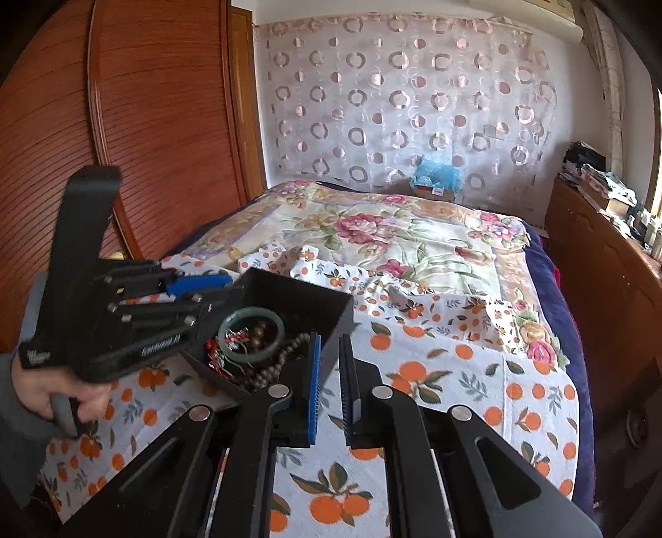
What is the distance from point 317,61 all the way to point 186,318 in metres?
2.155

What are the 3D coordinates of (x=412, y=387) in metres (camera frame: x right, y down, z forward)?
(0.078, 0.103, 0.217)

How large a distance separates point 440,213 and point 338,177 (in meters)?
1.164

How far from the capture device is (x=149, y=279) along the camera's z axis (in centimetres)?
16.1

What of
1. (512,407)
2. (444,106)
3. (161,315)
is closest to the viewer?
(161,315)

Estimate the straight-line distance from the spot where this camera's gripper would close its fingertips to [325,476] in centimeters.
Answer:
12.5

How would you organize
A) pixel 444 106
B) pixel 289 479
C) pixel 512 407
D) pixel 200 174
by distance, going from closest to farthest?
pixel 289 479 → pixel 512 407 → pixel 200 174 → pixel 444 106

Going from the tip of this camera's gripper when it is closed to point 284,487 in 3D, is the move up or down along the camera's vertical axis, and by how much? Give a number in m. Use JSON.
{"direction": "down", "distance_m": 0.130}

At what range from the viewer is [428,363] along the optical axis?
0.235 meters

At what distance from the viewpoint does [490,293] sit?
696 mm

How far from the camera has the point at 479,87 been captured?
116.3 cm

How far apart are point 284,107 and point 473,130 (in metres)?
1.519

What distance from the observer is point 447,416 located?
6.1cm

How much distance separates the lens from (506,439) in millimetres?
157

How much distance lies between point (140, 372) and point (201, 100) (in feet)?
3.763

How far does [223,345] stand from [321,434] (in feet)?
0.422

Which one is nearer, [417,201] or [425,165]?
[417,201]

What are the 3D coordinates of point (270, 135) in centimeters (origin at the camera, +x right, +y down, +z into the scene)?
(-53.1, -128.6, 198.8)

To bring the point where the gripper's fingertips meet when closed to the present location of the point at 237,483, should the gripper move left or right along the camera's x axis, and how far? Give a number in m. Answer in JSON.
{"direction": "left", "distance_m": 0.021}

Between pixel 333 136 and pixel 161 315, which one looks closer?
pixel 161 315

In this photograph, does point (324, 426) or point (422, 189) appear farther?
point (422, 189)

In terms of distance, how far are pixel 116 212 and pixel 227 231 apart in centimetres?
46.9

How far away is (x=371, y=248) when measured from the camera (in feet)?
3.032

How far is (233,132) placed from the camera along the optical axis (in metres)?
1.083

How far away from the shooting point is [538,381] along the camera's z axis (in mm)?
192

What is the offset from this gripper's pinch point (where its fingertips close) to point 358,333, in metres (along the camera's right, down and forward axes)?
(0.030, 0.023, 0.144)

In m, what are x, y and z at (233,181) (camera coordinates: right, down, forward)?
(-0.512, -0.518, 1.218)
